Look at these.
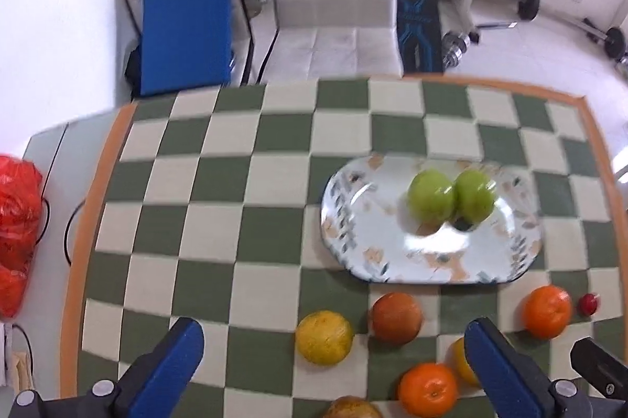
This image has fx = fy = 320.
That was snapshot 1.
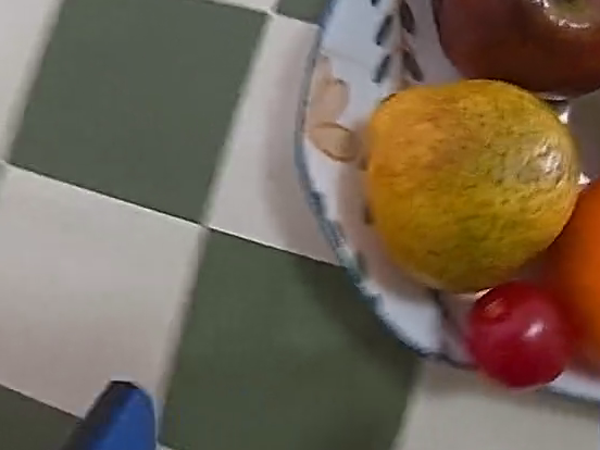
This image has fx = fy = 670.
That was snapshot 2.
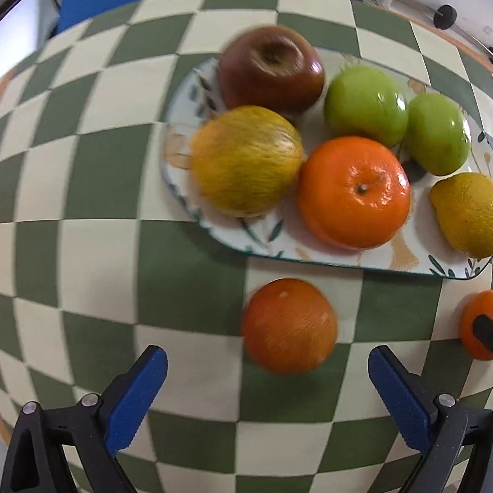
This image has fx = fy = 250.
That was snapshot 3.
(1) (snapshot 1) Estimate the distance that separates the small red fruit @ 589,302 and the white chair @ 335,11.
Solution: About 1.036 m apart.
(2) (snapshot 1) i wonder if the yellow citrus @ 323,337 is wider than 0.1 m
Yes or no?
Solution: No
